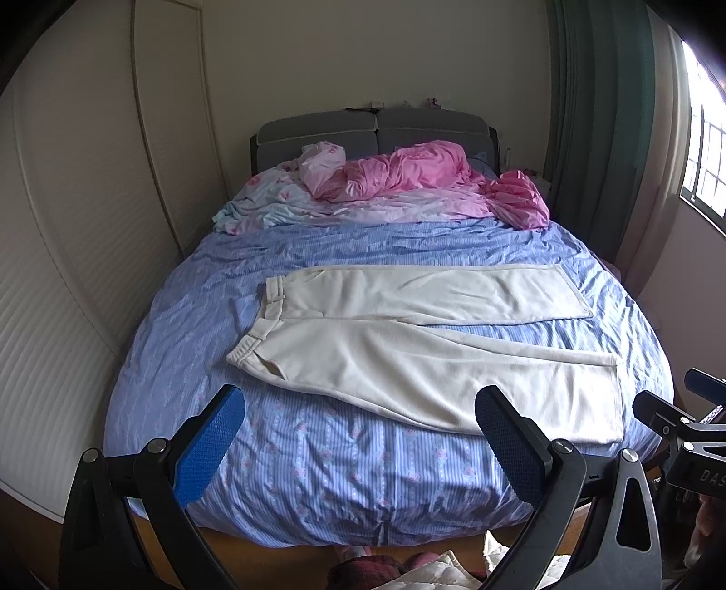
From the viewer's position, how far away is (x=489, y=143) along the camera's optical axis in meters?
1.68

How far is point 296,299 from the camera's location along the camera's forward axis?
68.9cm

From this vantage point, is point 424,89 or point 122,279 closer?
point 122,279

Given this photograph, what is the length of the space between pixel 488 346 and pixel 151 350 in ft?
2.83

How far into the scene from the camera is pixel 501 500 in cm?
39.4

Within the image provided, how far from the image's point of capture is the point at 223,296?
0.74 m

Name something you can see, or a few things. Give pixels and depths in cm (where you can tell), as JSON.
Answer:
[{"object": "light blue sheet", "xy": [263, 209], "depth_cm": 108.6}, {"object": "grey headboard", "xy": [376, 127], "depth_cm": 170.6}, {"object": "wardrobe wall", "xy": [68, 226]}, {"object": "blue bed cover", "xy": [317, 476], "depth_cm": 41.6}, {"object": "green curtain", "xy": [598, 113]}]

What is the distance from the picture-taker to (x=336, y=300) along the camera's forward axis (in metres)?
0.68

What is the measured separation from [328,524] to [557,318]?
0.74 m

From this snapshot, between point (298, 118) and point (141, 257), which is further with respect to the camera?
point (298, 118)

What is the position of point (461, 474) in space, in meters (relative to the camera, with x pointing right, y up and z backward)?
(0.181, -0.293, -0.403)

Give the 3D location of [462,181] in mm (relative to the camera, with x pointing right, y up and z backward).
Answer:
(479, 587, -1133)

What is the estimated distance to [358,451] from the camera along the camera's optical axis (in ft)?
1.45

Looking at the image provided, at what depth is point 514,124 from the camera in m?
1.73

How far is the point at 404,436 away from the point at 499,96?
2.52 meters

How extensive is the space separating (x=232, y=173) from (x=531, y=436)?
266.7cm

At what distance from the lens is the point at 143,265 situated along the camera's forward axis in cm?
123.1

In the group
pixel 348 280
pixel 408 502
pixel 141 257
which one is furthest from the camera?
pixel 141 257
